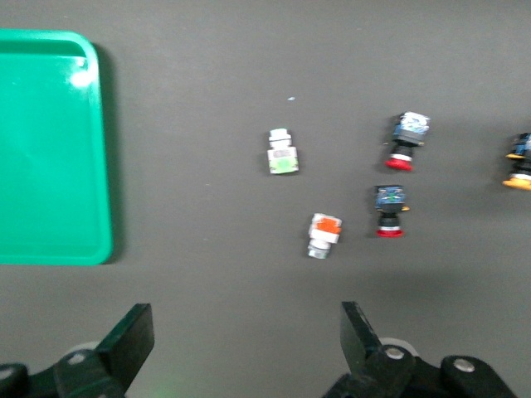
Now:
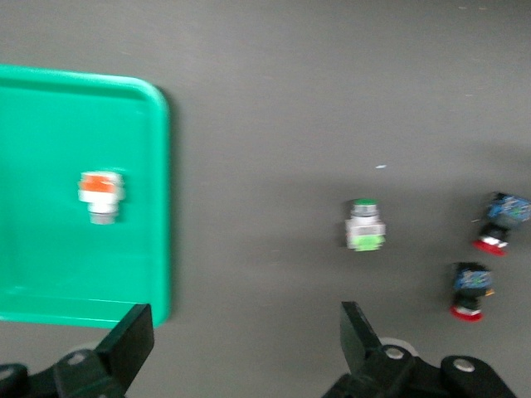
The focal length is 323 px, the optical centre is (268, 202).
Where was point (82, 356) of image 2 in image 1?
on the gripper
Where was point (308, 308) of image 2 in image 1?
[243, 240]
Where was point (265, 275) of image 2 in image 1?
[200, 209]
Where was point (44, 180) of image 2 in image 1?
[1, 130]
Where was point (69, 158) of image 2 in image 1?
[22, 109]
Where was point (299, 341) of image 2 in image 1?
[240, 275]
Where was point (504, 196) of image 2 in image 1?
[404, 114]
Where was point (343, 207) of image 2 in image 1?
[262, 138]
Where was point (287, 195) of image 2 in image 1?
[212, 130]
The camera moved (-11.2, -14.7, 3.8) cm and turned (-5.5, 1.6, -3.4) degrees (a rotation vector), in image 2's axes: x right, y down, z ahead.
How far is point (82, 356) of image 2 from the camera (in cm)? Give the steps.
In image 1: it moves with the camera, so can't triangulate
Depth by eye ≈ 10.6 cm
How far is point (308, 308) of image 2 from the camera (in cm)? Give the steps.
In image 1: (243, 240)
Lens distortion: small
Without the rotation = (243, 240) rotated by (5.5, -1.6, 3.4) degrees = (233, 207)
Parallax in y = 207 - 308 = -101 px
Pixels from centre = 207 - 202 = 5 px
Depth = (focal length · move down - pixels from centre · move ahead) / parallax = (323 · (-14.7) - 5 · 3.8) / (-101) = (-4748.1 - 19) / (-101) = -4767.1 / (-101) = 47.2 cm
